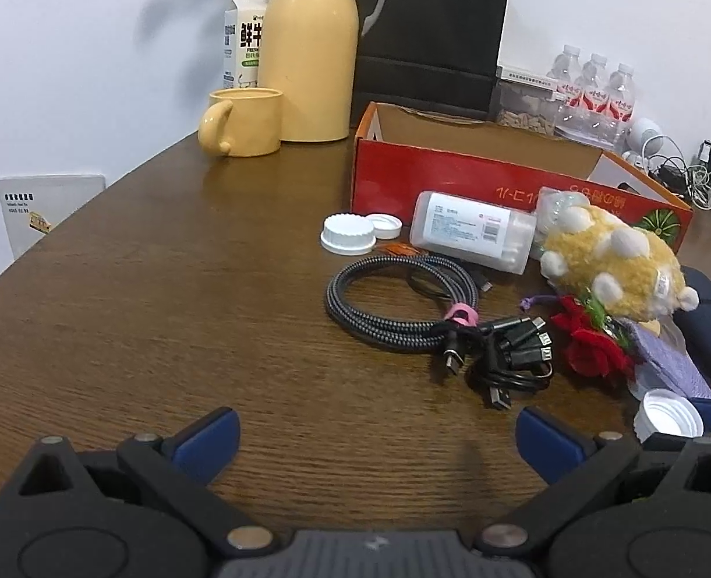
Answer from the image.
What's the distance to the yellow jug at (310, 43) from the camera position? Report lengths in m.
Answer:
The camera is 0.508 metres from the yellow jug at (310, 43).
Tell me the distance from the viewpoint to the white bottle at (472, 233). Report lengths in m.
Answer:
Approximately 0.281 metres.
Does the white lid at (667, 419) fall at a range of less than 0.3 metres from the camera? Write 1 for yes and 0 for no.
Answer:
1
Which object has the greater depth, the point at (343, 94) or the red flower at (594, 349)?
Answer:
The point at (343, 94) is more distant.
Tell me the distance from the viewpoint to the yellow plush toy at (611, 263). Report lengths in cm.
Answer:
Depth: 20.8 centimetres.
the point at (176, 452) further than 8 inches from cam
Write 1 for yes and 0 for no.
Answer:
0
